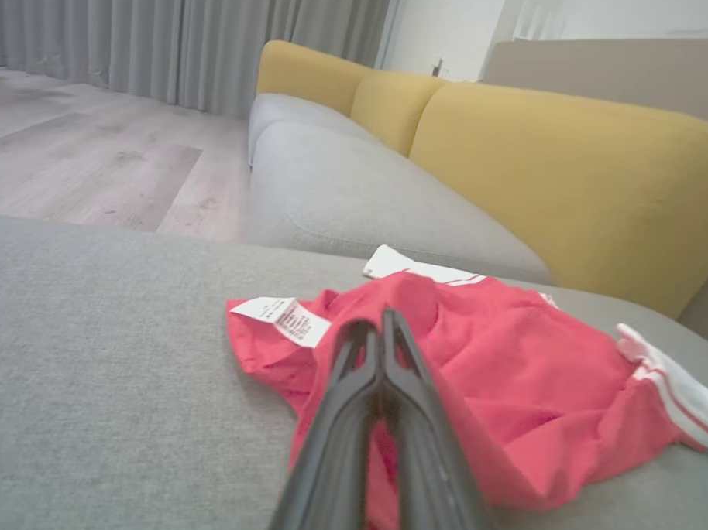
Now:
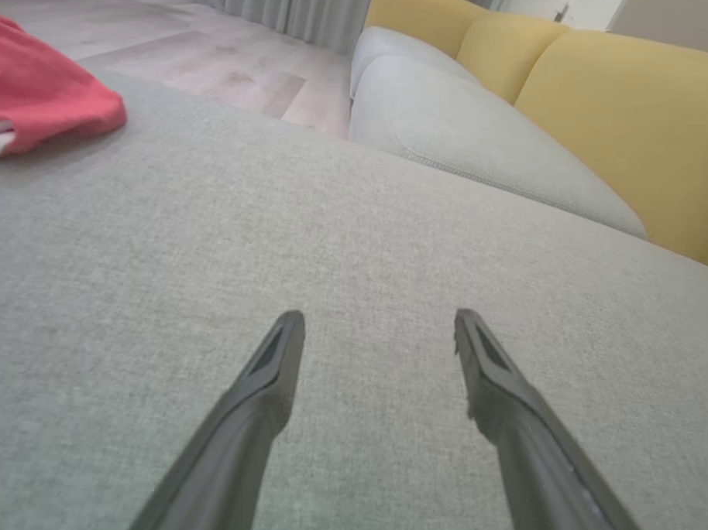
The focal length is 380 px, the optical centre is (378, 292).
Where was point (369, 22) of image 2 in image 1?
[261, 89]
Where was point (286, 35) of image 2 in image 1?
[178, 107]
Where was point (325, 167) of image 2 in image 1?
[177, 303]
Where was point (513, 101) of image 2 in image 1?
[408, 153]
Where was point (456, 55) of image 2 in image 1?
[349, 112]
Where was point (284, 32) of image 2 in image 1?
[176, 103]
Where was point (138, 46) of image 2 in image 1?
[7, 136]
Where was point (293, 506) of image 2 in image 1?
out of view
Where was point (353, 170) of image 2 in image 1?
[214, 297]
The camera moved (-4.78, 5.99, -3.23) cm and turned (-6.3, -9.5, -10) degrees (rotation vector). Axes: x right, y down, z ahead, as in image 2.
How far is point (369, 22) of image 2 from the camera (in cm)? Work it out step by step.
Same point in image 1: (261, 89)
Lens distortion: small
With the camera's turn undone = (261, 89) rotated by (6.3, 9.5, 10) degrees = (363, 26)
Shift in x = 363 - 369 = -6 px, too small to triangulate
Depth by eye ≈ 242.9 cm
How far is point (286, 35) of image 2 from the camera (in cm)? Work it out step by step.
Same point in image 1: (178, 107)
Lens distortion: small
With the camera's turn undone = (178, 107) rotated by (6.3, 9.5, 10) degrees = (280, 39)
Shift in x = 280 - 286 = -6 px, too small to triangulate
Depth by eye ≈ 301.9 cm
